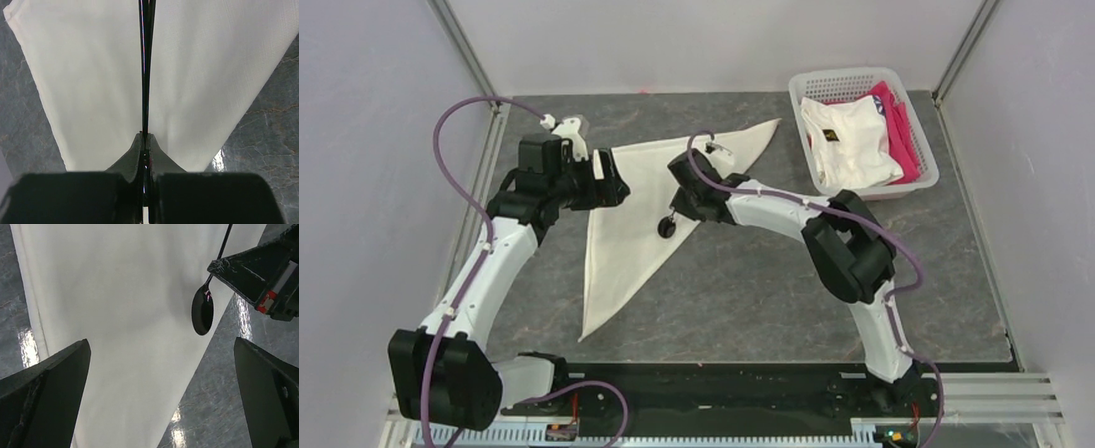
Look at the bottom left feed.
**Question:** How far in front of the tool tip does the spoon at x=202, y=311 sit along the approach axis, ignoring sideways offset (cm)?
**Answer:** 11.9cm

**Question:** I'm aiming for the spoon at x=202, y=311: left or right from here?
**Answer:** Right

